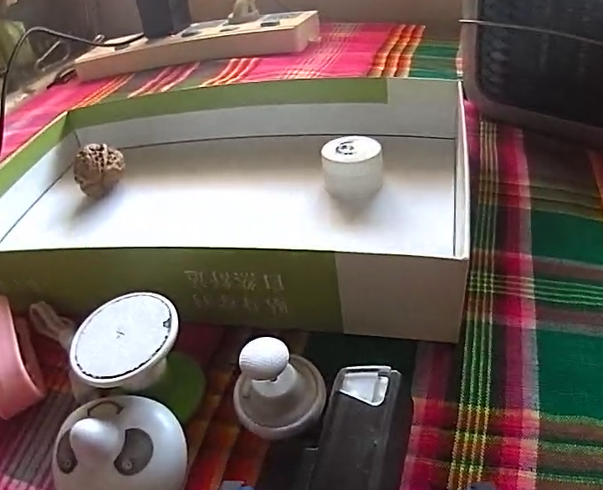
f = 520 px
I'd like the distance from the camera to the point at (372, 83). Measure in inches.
Around 10.1 inches.

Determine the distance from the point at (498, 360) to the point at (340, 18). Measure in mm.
They're about 538 millimeters apart.

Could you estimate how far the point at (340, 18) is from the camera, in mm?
Somewhere near 586 millimeters.

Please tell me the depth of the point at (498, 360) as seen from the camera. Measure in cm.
Looks like 15.0 centimeters.

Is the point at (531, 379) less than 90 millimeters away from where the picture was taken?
no

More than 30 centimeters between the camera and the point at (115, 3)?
yes

